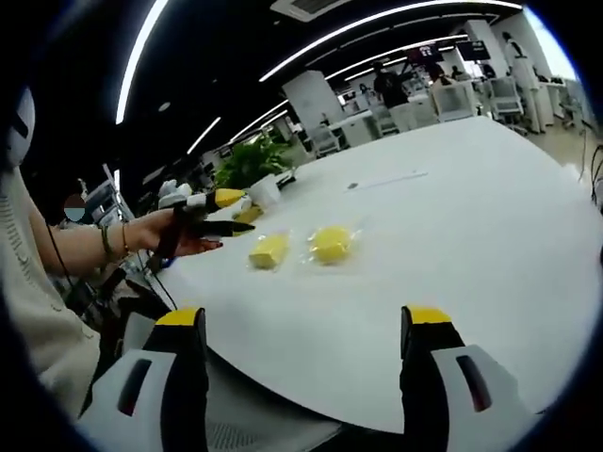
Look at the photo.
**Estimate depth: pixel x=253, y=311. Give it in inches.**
It's roughly 14.7 in from the lens.

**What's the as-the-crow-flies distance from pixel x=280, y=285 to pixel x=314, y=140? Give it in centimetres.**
I'd say 366.9 cm.

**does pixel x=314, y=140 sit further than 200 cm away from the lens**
Yes.

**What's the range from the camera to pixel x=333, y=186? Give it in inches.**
Roughly 29.0 in.

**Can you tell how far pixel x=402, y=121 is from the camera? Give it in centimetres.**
Somewhere near 233.5 cm.

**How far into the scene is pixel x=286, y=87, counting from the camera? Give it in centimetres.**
Estimated at 476.4 cm.

